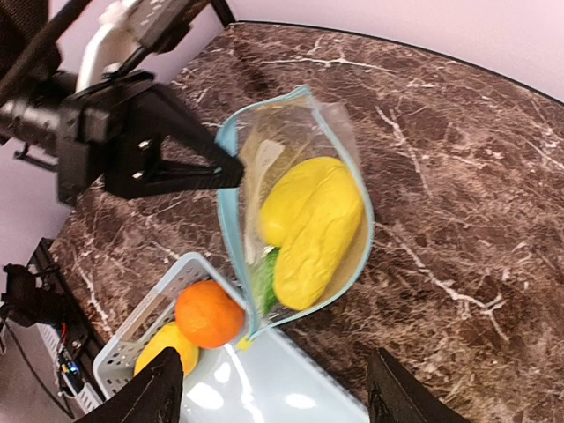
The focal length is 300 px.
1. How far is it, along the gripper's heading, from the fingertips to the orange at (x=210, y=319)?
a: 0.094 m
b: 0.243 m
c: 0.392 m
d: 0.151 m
d: 0.151 m
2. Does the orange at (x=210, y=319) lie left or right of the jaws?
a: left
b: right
a: left
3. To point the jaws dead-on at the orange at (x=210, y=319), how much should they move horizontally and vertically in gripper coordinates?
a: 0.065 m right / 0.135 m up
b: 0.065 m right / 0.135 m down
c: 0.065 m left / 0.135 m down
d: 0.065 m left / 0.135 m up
c: 0.065 m left / 0.135 m down
